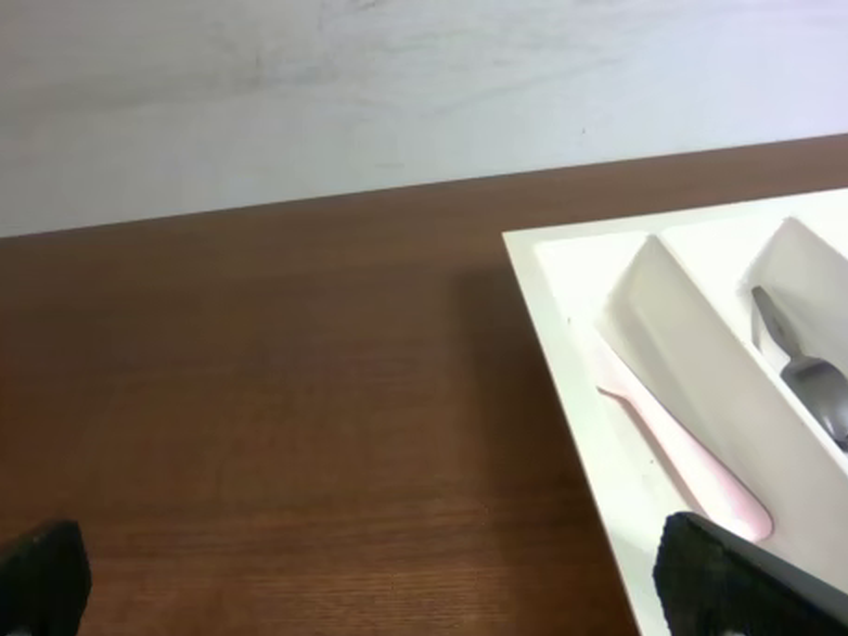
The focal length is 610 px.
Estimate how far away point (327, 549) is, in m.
0.283
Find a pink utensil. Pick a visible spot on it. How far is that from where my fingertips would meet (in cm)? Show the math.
Where the fingertips would meet: at (370, 548), depth ≈ 9.5 cm
Pink utensil: at (722, 497), depth ≈ 27.1 cm
Forward = object depth − fingertip depth = 27.1 − 9.5 = 17.6 cm
Right of the fingertips ≈ 15.7 cm
Down from the fingertips ≈ 4.0 cm
Straight-line distance = √(forward² + right² + down²) = √(17.6² + 15.7² + 4.0²) = 23.9 cm
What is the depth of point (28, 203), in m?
0.630
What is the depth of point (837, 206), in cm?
37.0
